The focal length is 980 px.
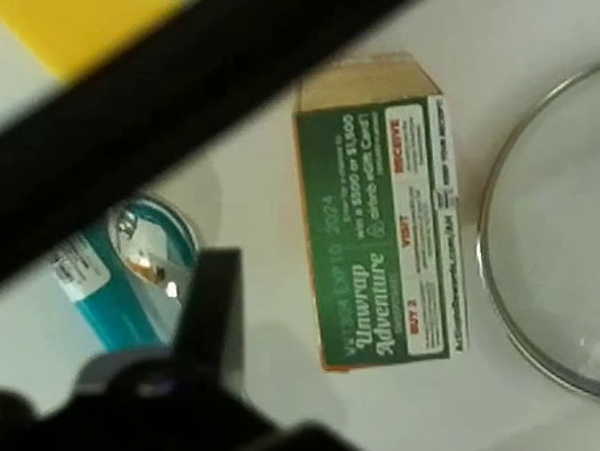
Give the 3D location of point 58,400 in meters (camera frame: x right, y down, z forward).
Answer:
(-0.115, 0.083, 0.476)

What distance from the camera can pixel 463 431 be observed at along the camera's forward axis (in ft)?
1.557

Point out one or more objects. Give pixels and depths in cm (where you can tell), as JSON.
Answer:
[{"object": "teal packet", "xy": [114, 313], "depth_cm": 43.3}, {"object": "glass lid", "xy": [592, 225]}, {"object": "black cable", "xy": [261, 50]}]

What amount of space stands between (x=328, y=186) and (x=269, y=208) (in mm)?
130

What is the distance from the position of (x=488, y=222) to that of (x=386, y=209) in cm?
13.7

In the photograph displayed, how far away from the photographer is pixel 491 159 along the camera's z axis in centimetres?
43.6

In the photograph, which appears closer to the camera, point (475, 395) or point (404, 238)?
point (404, 238)

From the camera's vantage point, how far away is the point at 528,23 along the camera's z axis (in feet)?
1.376

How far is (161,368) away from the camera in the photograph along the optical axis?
119 mm

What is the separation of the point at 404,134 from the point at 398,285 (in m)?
0.051

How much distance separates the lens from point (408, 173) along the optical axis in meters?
0.317

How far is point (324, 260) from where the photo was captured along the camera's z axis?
0.325 m

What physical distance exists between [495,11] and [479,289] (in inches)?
5.00

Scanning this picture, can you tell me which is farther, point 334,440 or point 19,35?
point 19,35

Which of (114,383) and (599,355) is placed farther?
(599,355)

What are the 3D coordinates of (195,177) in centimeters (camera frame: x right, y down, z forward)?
(-4.7, -2.2, 44.2)

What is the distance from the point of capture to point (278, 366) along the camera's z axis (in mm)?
466

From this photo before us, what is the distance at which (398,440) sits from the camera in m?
0.477
